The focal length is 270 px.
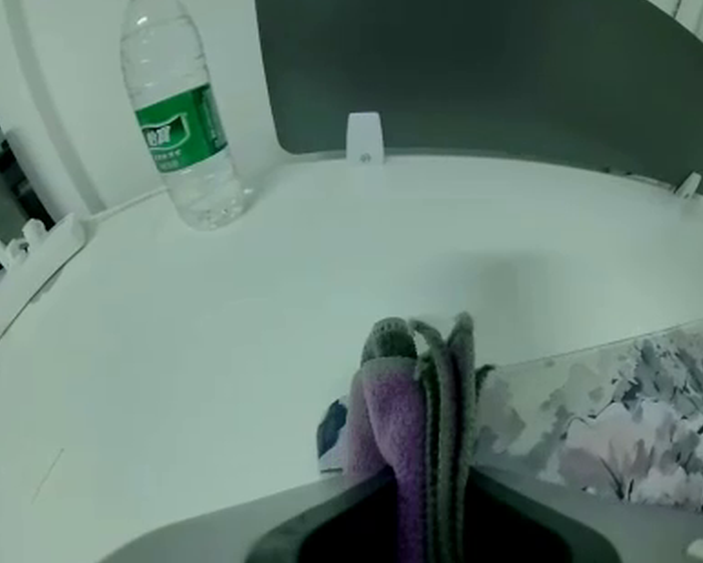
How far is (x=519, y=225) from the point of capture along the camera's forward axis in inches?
8.90

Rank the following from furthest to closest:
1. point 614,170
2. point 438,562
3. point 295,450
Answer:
point 614,170 → point 295,450 → point 438,562

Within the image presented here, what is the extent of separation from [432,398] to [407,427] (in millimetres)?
13

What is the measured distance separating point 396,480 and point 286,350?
0.346 ft

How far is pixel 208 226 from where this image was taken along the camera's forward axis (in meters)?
0.27

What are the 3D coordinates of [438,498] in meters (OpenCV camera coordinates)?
(0.024, 0.068, 0.066)

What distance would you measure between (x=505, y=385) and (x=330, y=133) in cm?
30.3

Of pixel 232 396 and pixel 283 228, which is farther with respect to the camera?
pixel 283 228

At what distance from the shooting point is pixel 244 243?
24.4cm

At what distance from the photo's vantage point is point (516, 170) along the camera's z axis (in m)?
0.30

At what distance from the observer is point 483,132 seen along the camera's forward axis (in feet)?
0.98

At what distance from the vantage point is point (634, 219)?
0.23m

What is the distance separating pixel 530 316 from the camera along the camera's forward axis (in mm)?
156

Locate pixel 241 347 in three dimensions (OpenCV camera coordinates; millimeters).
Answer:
(-70, 39, 170)

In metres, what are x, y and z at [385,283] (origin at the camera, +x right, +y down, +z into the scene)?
(0.023, 0.001, 0.190)

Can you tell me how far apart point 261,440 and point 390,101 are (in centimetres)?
32.1

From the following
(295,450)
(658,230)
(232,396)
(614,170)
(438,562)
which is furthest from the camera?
(614,170)

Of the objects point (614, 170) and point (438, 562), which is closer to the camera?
point (438, 562)

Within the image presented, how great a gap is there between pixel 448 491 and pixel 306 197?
27.3 centimetres

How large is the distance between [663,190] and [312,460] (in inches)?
26.07

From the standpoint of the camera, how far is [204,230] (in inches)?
10.64

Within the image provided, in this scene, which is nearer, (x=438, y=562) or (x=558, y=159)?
(x=438, y=562)

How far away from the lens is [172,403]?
0.491ft
